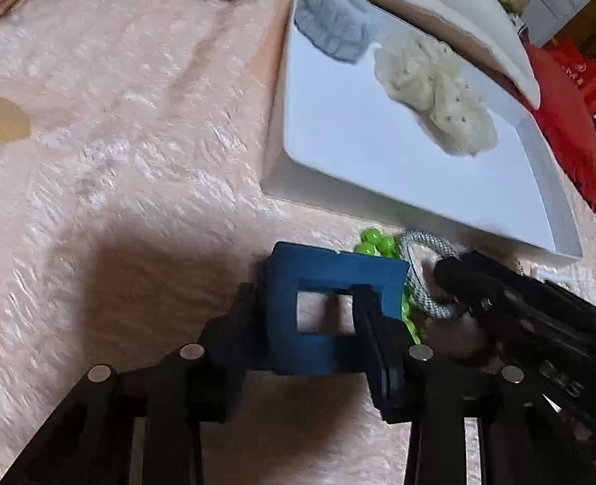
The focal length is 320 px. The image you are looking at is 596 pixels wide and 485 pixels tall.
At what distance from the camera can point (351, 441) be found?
0.122 meters

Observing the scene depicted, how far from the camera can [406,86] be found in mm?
208

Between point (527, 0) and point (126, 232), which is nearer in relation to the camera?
point (126, 232)

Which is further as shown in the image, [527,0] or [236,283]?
[527,0]

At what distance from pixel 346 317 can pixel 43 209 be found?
147mm

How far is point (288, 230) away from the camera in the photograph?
147 millimetres

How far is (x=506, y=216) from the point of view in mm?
233

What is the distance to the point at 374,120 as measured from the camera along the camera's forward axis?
201 millimetres

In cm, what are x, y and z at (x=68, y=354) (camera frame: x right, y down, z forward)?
(-8.7, 4.4, 9.2)

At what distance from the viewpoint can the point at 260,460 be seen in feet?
0.347

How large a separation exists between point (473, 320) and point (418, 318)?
5.2cm

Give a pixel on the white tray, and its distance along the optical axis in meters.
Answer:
[411,151], 0.205 meters

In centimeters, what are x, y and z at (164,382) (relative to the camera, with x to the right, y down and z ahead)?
(-3.3, 3.5, 6.8)

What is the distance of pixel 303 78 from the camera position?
19.0 cm

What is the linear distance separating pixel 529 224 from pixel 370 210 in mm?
216

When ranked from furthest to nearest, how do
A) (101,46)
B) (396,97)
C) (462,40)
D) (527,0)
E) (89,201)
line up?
(527,0) → (462,40) → (396,97) → (101,46) → (89,201)

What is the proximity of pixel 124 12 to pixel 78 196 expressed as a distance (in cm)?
15.2

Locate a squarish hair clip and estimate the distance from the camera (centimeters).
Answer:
[334,310], 14.2 centimeters

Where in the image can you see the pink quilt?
(104,141)

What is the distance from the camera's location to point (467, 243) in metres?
0.190
